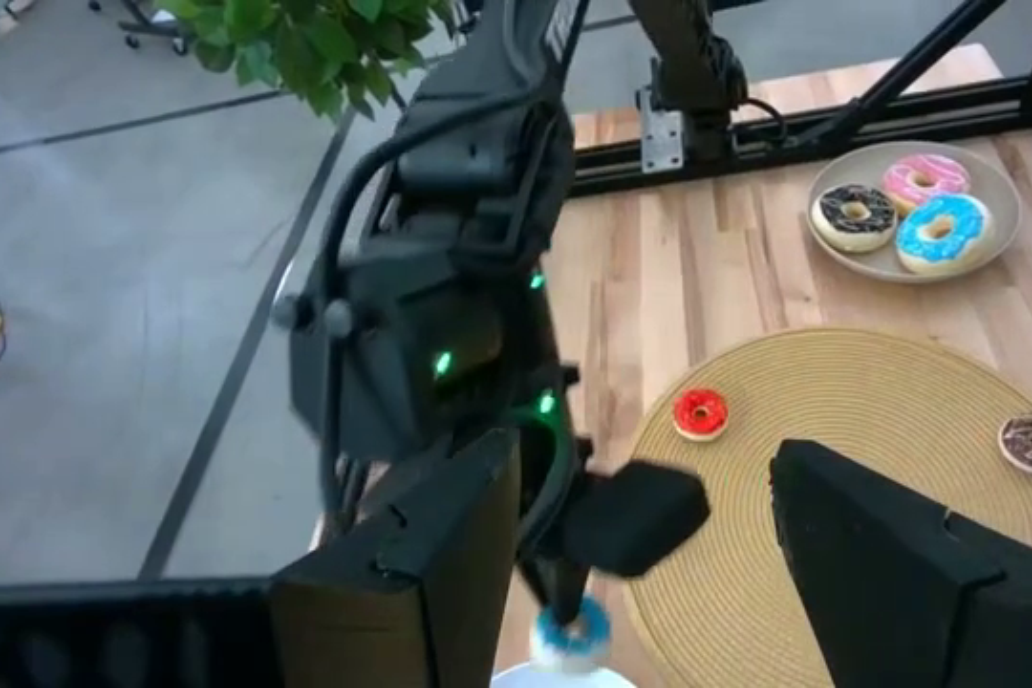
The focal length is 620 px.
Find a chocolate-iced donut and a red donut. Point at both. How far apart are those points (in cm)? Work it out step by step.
Chocolate-iced donut: pixel (855, 218), depth: about 61.8 cm
Red donut: pixel (698, 409), depth: about 55.1 cm
Gap in the image plane: about 25.0 cm
Depth gap = 61.8 - 55.1 = 6.7 cm
Total distance = sqrt(gap in the image plane^2 + depth gap^2) = sqrt(25.0^2 + 6.7^2) = 25.9 cm
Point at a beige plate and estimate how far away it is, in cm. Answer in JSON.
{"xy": [860, 165], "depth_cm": 67.0}
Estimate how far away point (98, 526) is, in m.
1.739
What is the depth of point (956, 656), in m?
0.061
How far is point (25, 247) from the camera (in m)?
2.763
